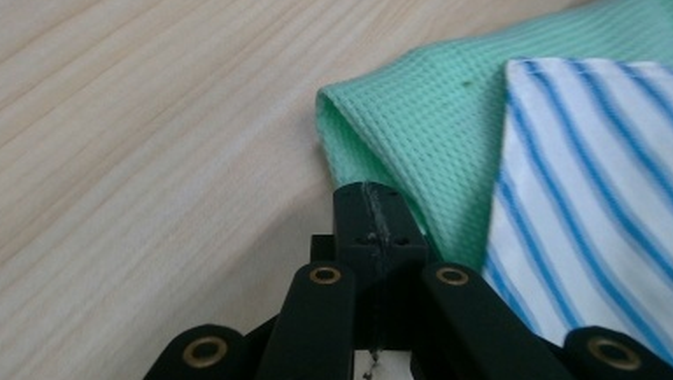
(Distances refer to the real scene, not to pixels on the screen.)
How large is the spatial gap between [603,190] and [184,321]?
131 millimetres

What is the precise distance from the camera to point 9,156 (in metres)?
0.113

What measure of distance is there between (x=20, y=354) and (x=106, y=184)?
50 mm

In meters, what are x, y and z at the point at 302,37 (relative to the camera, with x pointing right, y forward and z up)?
(-0.012, 0.138, 0.055)

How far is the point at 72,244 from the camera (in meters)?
0.108

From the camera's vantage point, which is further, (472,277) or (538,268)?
(538,268)

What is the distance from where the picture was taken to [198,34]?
133 mm

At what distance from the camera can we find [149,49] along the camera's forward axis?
0.129 metres

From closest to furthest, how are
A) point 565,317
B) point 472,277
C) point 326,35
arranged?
point 472,277 → point 565,317 → point 326,35

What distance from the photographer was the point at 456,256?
0.312 ft

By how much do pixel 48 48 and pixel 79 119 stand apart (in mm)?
30

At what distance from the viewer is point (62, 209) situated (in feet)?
0.363

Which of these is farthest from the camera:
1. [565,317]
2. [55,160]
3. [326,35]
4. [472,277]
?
[326,35]

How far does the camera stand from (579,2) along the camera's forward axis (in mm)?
159

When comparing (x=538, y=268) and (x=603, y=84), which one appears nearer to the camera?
(x=538, y=268)

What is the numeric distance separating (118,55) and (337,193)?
9.3 centimetres

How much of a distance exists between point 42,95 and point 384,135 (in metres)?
0.110

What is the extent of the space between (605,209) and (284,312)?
0.327ft

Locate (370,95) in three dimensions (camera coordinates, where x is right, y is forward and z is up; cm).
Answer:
(0.9, 10.1, 2.5)

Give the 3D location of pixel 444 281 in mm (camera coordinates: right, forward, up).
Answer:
(20, 70, -17)

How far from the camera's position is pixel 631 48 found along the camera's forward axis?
139 millimetres

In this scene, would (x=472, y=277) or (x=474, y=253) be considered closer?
(x=472, y=277)

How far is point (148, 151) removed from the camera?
0.389 ft
